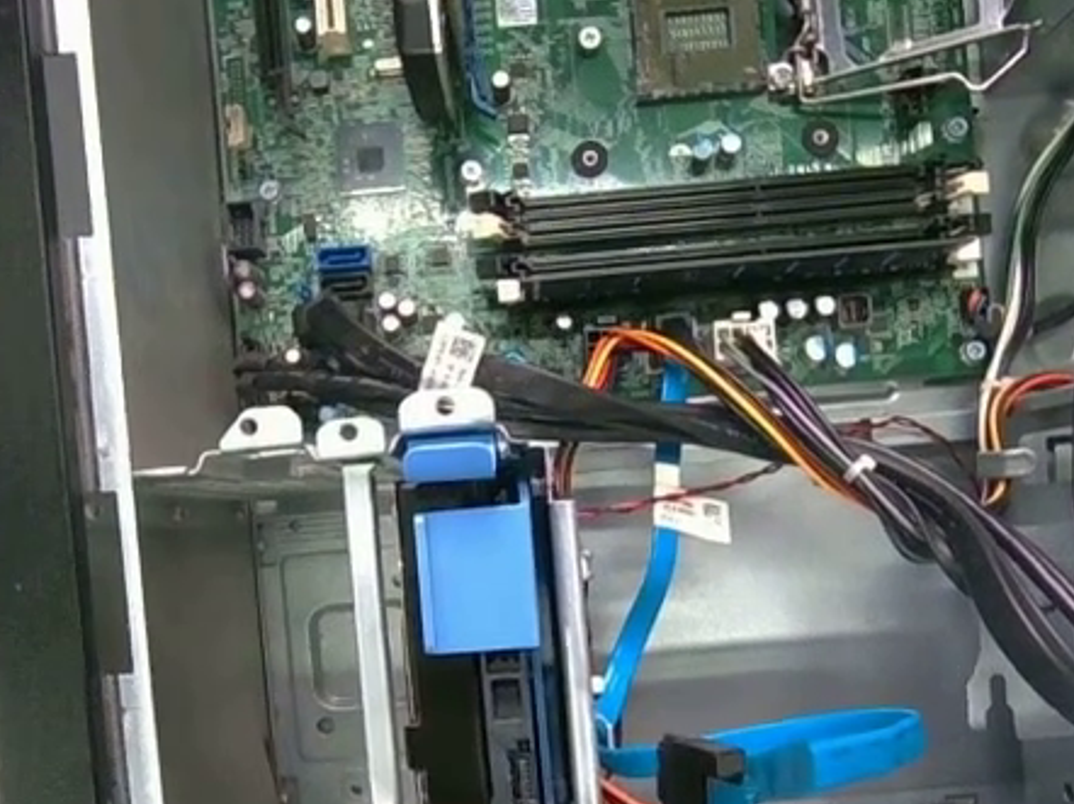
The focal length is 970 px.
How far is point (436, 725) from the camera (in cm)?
18.3
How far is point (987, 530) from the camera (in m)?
0.24
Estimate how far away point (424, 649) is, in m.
0.18
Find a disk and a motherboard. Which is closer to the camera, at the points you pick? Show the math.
Disk: at (462, 572), depth ≈ 17.7 cm
Motherboard: at (705, 91), depth ≈ 31.3 cm
Compare the depths: 17.7 < 31.3
Closer: disk
